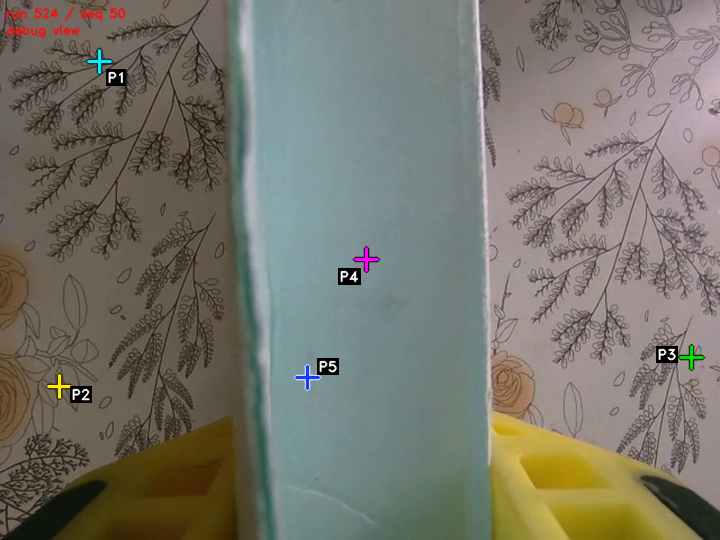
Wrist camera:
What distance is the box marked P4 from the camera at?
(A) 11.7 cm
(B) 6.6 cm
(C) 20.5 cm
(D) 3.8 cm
B
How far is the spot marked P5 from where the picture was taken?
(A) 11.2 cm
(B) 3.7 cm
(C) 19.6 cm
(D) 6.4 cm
D
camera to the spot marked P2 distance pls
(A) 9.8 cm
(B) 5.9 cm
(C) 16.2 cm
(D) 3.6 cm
C
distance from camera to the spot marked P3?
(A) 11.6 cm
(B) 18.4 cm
B
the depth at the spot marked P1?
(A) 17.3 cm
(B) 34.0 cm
A
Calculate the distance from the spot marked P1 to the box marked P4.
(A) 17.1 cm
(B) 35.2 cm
A
